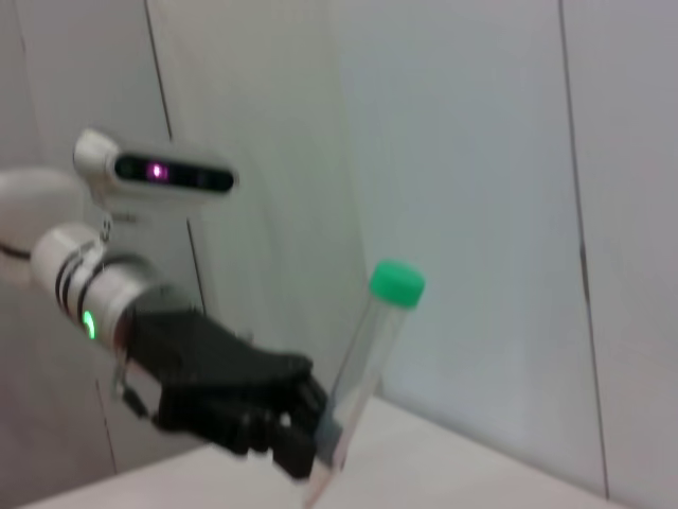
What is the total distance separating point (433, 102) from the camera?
2.363 feet

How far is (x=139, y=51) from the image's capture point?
1764 mm

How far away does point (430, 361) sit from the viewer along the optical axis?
2.744 feet

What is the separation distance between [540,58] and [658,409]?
0.320m

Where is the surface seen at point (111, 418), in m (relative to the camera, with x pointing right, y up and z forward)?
(-0.666, -0.460, 1.842)

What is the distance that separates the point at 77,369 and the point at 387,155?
1330 millimetres

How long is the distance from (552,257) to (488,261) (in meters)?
0.091

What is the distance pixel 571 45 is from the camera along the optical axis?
548mm

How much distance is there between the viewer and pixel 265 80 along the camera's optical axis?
4.250 feet

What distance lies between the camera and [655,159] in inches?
19.80

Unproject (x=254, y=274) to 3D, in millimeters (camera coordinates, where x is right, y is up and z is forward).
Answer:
(-221, -42, 1559)

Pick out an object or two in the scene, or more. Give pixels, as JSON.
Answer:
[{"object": "tube", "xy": [372, 355]}]

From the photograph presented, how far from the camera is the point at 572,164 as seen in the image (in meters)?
0.572

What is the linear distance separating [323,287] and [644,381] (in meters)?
0.782

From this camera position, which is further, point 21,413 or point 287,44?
point 21,413

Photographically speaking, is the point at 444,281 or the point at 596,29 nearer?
the point at 596,29

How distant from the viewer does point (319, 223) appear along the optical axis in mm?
1234

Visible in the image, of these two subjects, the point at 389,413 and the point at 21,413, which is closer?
the point at 389,413
